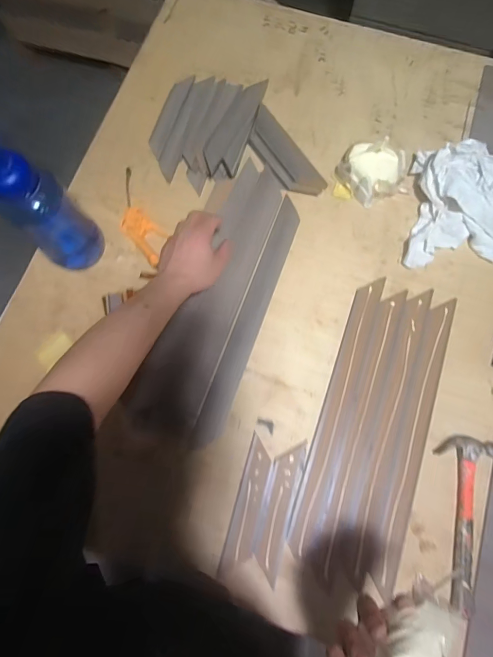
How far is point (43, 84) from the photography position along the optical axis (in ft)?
6.375

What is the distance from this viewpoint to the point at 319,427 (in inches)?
24.69

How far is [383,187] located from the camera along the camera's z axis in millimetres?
713

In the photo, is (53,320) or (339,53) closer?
(53,320)

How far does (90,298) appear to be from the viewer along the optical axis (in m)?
0.698

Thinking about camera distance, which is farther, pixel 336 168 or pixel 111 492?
pixel 336 168

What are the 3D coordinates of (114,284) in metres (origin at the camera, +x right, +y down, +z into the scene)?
(-0.258, -0.087, 0.701)

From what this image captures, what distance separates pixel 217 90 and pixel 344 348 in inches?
24.32

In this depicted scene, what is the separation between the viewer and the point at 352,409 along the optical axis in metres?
0.633

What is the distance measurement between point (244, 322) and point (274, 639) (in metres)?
0.607

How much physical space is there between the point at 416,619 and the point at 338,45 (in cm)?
106.9

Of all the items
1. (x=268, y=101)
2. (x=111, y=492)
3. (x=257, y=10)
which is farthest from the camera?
(x=257, y=10)

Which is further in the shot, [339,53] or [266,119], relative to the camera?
[339,53]

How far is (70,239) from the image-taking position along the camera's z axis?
664 mm

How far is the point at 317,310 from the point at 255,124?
40.7cm

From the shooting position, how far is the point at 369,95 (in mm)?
805

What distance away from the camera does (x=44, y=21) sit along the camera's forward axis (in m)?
1.685

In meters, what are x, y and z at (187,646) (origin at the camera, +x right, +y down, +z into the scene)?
(-0.113, 0.608, 0.689)

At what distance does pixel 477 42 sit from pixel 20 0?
1942mm

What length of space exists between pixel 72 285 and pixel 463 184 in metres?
0.766

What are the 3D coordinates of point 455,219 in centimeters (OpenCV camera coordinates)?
(39.7, -20.7, 68.2)

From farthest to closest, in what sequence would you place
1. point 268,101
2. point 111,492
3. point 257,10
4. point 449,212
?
1. point 257,10
2. point 268,101
3. point 449,212
4. point 111,492

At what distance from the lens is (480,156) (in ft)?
2.301
